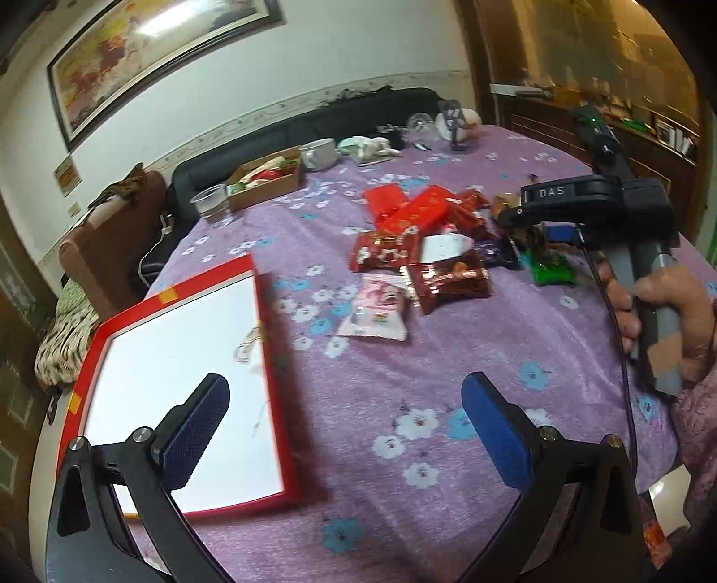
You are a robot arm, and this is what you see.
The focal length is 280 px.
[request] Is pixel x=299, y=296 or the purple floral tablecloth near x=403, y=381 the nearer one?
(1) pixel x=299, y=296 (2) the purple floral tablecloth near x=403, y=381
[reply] (2) the purple floral tablecloth near x=403, y=381
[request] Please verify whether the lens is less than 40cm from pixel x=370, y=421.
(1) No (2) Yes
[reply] (2) Yes
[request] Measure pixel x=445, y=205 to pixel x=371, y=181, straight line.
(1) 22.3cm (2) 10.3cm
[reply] (1) 22.3cm
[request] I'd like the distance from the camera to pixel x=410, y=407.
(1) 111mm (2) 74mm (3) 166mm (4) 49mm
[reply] (3) 166mm
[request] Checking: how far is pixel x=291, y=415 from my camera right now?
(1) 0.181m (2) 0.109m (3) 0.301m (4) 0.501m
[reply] (1) 0.181m
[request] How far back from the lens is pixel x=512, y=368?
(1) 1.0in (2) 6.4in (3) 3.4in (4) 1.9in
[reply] (2) 6.4in
